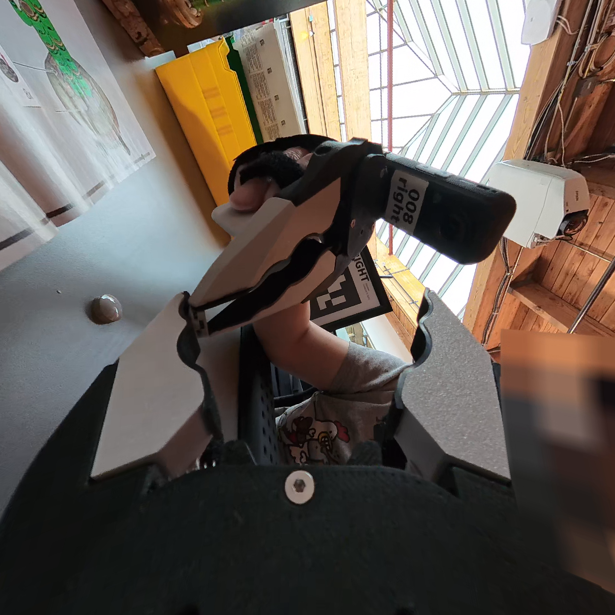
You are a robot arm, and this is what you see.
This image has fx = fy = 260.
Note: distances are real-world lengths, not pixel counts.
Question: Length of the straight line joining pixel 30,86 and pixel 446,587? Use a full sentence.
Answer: The distance from pixel 30,86 to pixel 446,587 is 0.250 meters.

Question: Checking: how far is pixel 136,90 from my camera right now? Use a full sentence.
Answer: Seen from the camera, pixel 136,90 lies at a depth of 0.275 meters.

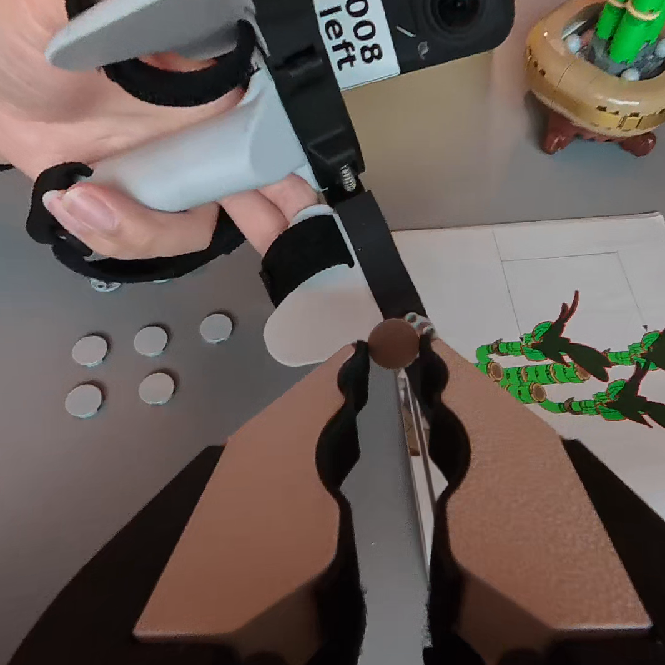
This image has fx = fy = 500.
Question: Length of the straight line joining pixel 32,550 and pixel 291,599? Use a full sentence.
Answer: The distance from pixel 32,550 to pixel 291,599 is 0.202 meters.

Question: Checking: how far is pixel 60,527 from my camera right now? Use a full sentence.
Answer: Seen from the camera, pixel 60,527 lies at a depth of 0.224 meters.

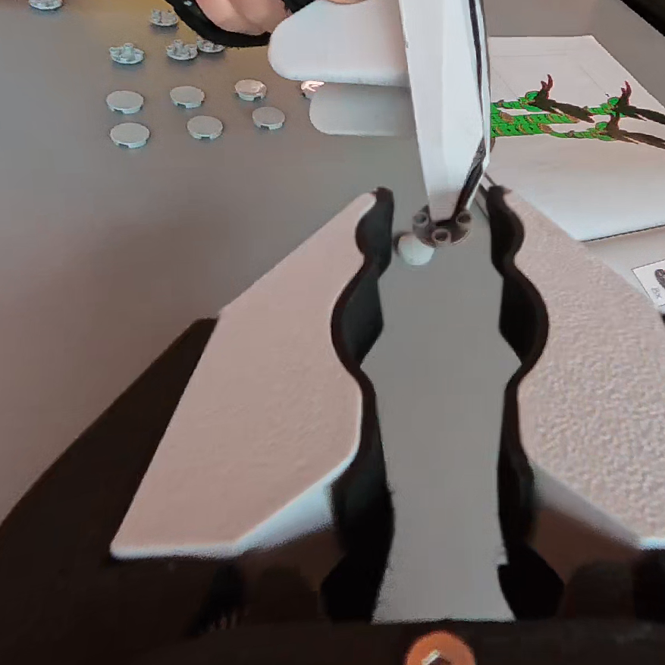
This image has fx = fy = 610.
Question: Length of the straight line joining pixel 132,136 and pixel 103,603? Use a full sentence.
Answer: The distance from pixel 132,136 to pixel 103,603 is 0.259 meters.

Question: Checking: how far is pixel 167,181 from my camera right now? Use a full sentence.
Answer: Seen from the camera, pixel 167,181 lies at a depth of 0.277 meters.

